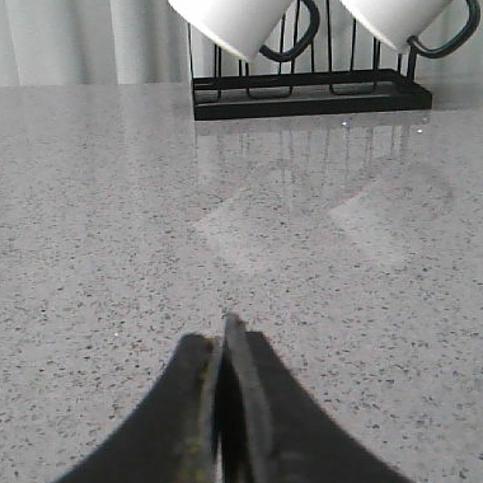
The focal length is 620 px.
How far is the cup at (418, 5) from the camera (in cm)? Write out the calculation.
Physical span ≈ 11.0 cm
Edge pixels: (345, 5), (478, 5)
Apparent span = 478 − 345 = 133 px
Depth = focal length × physical span ÷ apparent span = 620 × 11.0 ÷ 133 = 51.3 cm
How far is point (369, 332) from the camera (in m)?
0.26
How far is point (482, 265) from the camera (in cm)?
31.1
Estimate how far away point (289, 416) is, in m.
0.08
